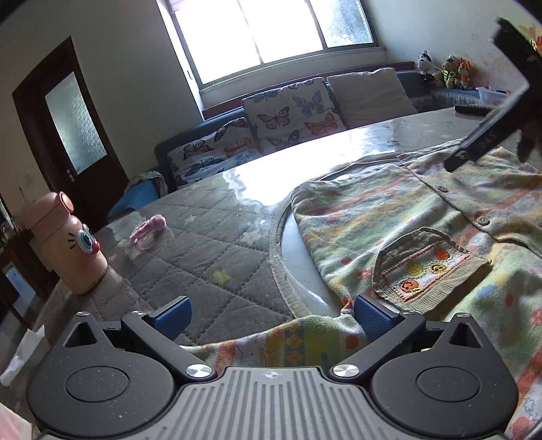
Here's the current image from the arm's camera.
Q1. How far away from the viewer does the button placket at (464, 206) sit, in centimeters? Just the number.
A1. 18.8

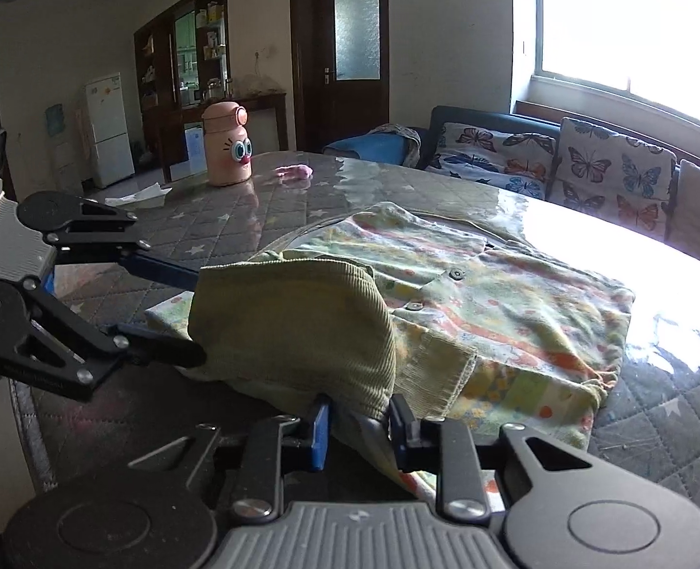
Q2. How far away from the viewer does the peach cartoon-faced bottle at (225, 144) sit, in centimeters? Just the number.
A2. 57.7

